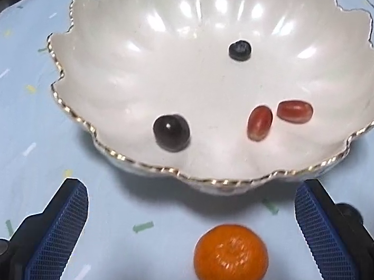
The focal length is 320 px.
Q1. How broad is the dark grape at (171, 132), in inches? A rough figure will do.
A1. 1 in

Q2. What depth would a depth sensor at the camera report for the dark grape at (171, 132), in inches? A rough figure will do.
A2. 9 in

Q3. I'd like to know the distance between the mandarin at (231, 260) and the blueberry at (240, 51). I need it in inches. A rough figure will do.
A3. 8 in

